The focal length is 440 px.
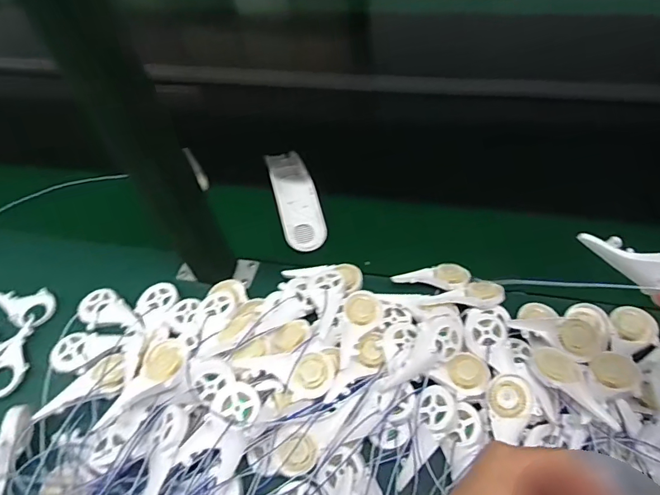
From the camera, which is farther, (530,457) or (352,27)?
(352,27)

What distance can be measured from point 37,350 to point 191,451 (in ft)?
0.848

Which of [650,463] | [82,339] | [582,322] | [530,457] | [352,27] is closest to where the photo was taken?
[530,457]

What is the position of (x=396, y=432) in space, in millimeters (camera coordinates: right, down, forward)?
(64, 174, 425)

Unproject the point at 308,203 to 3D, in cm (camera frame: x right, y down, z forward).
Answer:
(-2.9, -6.3, 62.2)

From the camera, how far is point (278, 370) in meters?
0.443

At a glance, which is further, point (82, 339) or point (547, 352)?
point (82, 339)

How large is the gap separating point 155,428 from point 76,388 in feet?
0.410

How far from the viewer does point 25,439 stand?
477 millimetres

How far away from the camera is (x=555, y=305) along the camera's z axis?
48.8 cm

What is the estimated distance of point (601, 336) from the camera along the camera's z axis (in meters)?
0.444

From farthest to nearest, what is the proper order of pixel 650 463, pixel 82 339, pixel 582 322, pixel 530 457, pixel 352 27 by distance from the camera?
pixel 352 27
pixel 82 339
pixel 582 322
pixel 650 463
pixel 530 457

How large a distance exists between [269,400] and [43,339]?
30.2cm

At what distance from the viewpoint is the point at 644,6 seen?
104.5 centimetres

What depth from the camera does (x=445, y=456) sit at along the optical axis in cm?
40.9

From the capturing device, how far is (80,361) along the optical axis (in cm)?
52.7

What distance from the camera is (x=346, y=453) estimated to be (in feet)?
1.341

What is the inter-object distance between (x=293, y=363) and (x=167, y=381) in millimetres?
116

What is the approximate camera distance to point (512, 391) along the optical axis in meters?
0.408

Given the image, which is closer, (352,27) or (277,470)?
(277,470)

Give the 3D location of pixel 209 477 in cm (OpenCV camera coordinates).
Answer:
(-10.6, 20.6, 42.1)

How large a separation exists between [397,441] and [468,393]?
0.265 feet

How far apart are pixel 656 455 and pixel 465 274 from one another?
0.245m
